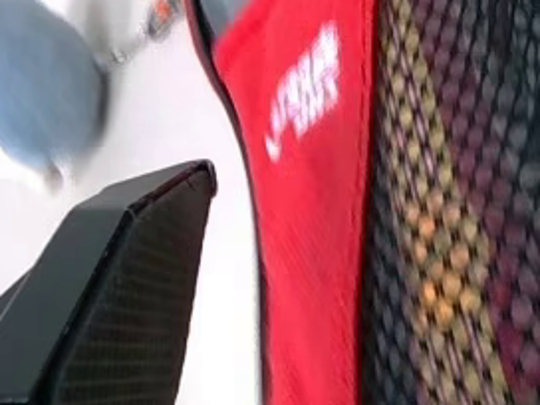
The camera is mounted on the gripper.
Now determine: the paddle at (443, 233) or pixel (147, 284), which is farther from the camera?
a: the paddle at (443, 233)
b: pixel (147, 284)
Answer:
a
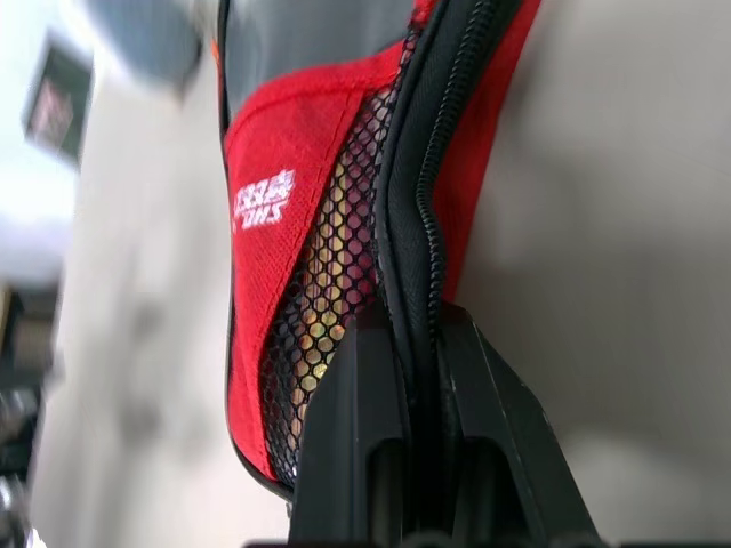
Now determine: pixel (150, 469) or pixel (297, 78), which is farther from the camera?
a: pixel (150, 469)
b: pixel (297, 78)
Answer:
a
